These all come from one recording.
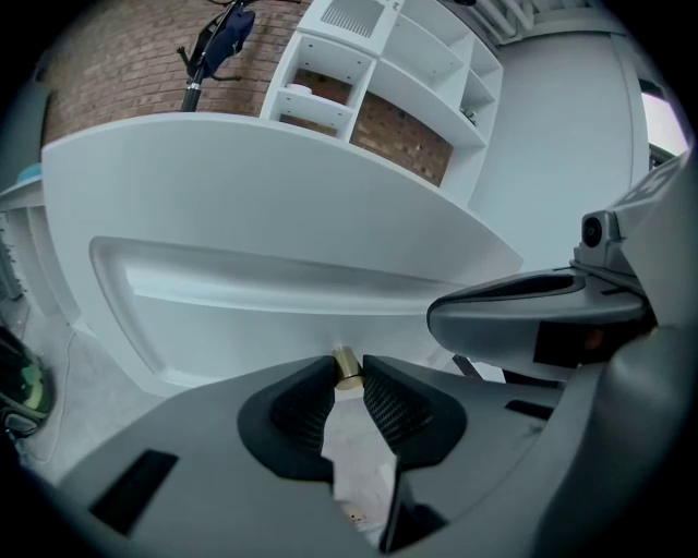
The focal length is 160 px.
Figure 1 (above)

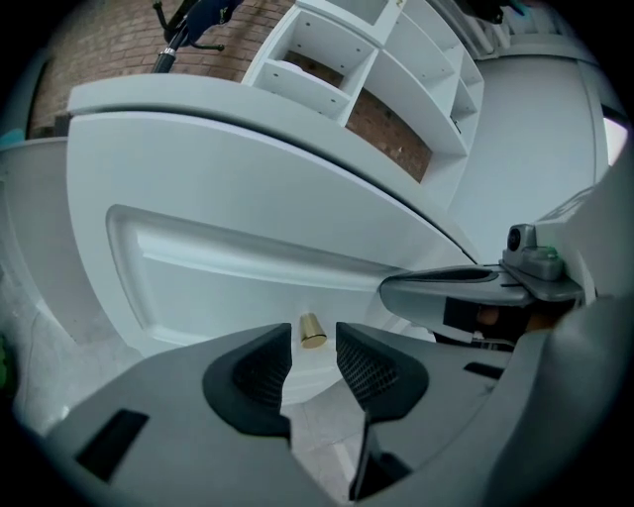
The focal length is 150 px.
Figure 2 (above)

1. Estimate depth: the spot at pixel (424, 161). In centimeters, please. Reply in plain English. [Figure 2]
The depth of the spot at pixel (424, 161) is 79.5 cm.
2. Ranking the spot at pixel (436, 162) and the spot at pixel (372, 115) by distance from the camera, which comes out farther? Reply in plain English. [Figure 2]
Comparing the spot at pixel (436, 162) with the spot at pixel (372, 115), the object at greater depth is the spot at pixel (436, 162).
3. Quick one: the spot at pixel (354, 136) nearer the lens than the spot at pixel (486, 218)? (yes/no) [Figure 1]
Yes.
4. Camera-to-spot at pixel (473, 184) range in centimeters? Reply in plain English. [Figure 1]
The z-distance from the camera to the spot at pixel (473, 184) is 70.9 cm.
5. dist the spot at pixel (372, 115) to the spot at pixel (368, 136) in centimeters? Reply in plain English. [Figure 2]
The real-world distance between the spot at pixel (372, 115) and the spot at pixel (368, 136) is approximately 12.2 cm.
